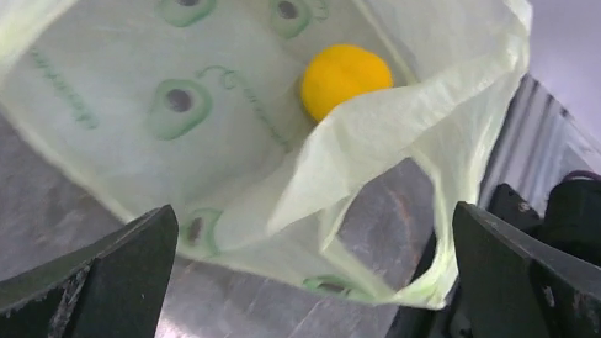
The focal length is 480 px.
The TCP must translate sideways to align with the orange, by 0.025 m right.
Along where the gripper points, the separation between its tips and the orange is 0.237 m.
